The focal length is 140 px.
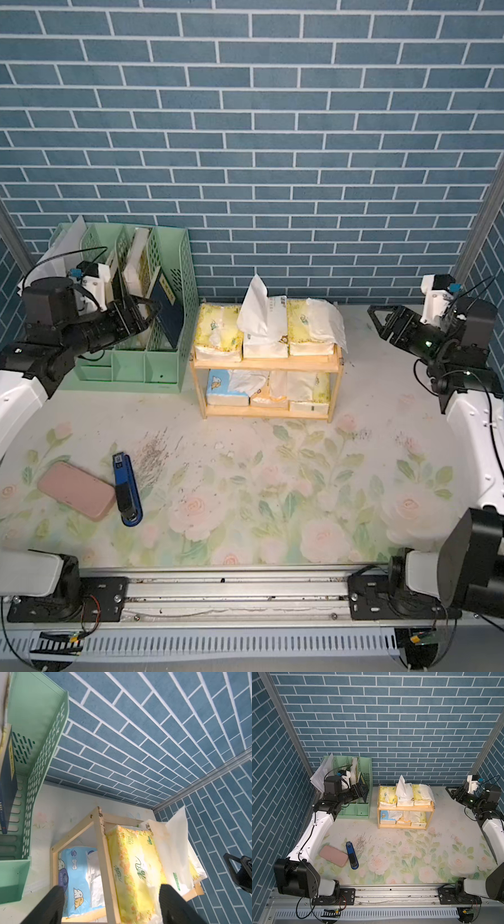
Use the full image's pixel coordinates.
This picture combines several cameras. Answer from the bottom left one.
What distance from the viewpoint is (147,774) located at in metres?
0.633

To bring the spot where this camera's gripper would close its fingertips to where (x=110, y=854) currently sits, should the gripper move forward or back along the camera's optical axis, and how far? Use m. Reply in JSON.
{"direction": "forward", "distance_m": 0.123}

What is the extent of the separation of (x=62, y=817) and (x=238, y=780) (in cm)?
80.0

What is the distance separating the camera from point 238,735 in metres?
0.598

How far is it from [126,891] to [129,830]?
84 mm

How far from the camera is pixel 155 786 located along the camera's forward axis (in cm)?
75.1

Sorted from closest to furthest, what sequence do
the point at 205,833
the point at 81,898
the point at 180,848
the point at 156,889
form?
1. the point at 156,889
2. the point at 180,848
3. the point at 81,898
4. the point at 205,833

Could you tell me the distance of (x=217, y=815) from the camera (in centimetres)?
75.8

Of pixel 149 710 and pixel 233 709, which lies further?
pixel 233 709

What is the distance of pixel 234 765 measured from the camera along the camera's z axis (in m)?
0.741

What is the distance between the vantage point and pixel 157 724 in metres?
0.416

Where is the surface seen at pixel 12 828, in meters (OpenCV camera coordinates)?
(-0.284, 0.072, 0.322)

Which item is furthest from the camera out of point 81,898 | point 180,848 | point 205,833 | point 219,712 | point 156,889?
point 205,833

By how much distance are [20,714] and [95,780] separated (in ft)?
1.020

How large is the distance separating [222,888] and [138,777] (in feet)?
2.046

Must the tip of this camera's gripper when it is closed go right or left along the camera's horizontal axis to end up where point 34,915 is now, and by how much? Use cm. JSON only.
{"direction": "left", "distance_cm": 3.3}

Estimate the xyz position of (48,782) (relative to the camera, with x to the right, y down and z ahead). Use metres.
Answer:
(-0.271, -0.048, 0.472)

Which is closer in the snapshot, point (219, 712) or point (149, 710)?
point (149, 710)

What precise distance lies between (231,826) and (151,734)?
583mm

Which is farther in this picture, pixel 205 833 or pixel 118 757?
pixel 205 833

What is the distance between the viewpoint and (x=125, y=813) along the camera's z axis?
2.292 ft

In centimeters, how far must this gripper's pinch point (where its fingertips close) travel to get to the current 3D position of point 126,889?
10.8

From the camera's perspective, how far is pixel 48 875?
0.331 metres

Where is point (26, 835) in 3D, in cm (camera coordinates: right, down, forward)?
(-22.8, 8.0, 29.6)

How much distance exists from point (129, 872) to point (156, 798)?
0.713 m

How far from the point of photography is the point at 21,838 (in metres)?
0.325

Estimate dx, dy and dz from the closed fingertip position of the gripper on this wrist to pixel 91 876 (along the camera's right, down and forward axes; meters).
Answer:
(-0.076, 0.124, 0.237)
